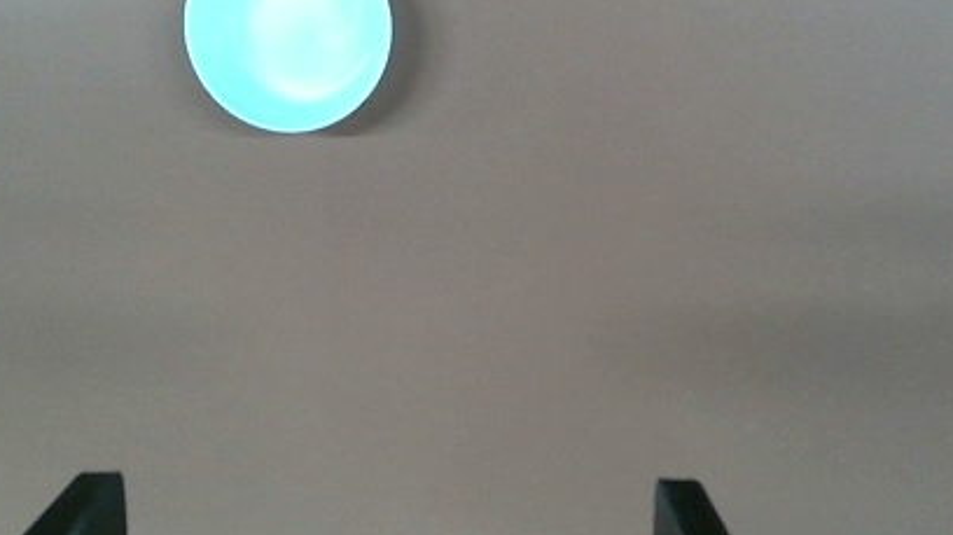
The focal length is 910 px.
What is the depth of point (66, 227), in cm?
58.7
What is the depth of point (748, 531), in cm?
59.6
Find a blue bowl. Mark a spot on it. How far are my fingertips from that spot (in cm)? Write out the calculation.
Where the fingertips would meet: at (399, 498), depth: about 16.4 cm
Blue bowl: at (288, 26), depth: about 54.7 cm
Ahead = object depth - fingertip depth = 54.7 - 16.4 = 38.3 cm
Right of the fingertips: about -9.2 cm
Down from the fingertips: about -14.6 cm
Total distance = sqrt(ahead^2 + right^2 + down^2) = sqrt(38.3^2 + (-9.2)^2 + (-14.6)^2) = 42.0 cm
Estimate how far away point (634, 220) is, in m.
0.565
